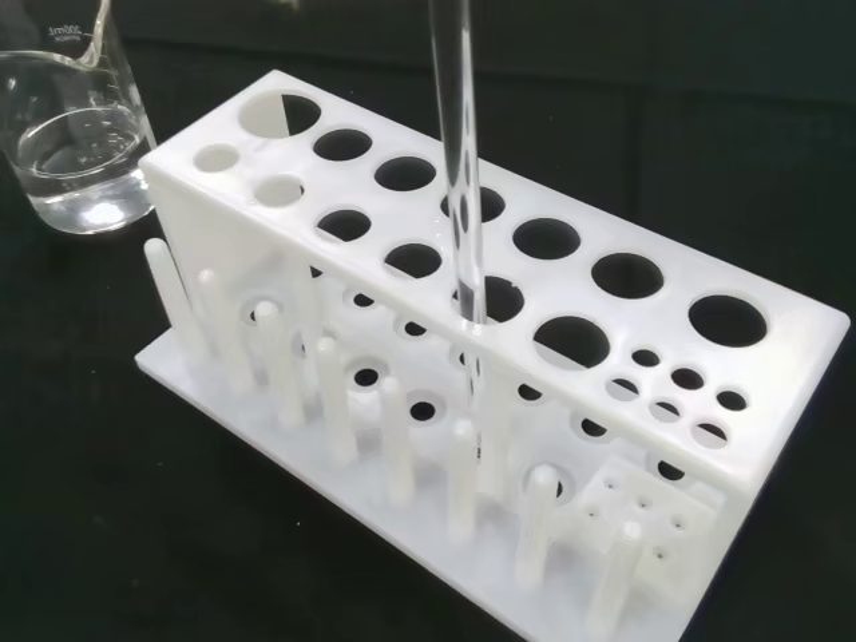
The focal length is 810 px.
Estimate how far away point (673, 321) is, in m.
0.232
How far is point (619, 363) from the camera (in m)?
0.224
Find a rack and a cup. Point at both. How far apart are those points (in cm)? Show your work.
Rack: pixel (440, 376), depth: about 32.8 cm
Cup: pixel (68, 127), depth: about 35.7 cm
Offset in the image plane: about 19.3 cm
Depth offset = 35.7 - 32.8 = 2.9 cm
Distance = sqrt(offset in the image plane^2 + depth offset^2) = sqrt(19.3^2 + 2.9^2) = 19.5 cm
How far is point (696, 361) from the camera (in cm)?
22.3
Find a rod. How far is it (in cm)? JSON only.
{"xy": [460, 173], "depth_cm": 19.0}
